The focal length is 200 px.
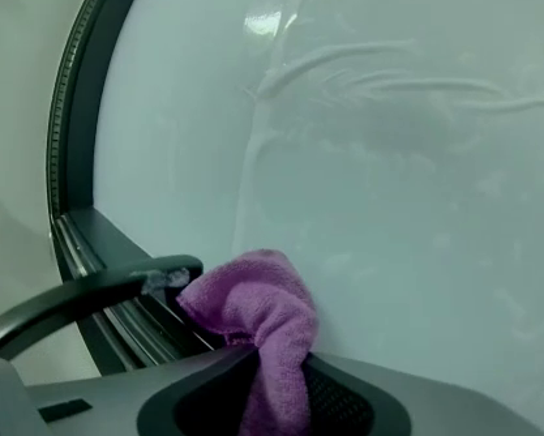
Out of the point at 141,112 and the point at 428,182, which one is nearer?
the point at 428,182

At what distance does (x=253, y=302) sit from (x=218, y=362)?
0.119ft

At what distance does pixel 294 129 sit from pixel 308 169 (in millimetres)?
26

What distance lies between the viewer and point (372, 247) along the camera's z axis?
3.89 inches

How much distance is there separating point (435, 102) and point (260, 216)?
122mm

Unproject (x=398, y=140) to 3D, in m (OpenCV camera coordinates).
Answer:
(0.063, -0.042, 0.088)

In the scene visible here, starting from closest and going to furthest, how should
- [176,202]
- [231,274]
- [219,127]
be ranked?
1. [231,274]
2. [219,127]
3. [176,202]

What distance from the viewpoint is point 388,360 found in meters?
0.093

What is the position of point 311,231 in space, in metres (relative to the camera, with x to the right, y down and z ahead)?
(0.023, 0.008, 0.117)

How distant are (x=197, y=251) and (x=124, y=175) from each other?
0.170m

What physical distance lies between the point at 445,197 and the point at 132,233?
31.8cm

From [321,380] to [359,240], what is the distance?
0.242ft

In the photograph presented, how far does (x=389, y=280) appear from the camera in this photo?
9.4cm

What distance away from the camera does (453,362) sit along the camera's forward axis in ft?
0.233

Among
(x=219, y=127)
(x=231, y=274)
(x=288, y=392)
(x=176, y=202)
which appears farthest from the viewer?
(x=176, y=202)

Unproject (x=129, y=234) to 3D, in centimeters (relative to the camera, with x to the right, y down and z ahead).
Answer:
(-19.7, 1.6, 24.2)

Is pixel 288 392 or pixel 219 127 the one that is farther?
pixel 219 127

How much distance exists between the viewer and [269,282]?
10.7 cm

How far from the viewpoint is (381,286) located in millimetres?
96

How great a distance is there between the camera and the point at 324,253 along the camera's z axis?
11.3 cm

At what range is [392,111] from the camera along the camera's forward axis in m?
0.088

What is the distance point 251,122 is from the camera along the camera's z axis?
0.131 m

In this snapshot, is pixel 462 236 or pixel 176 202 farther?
pixel 176 202
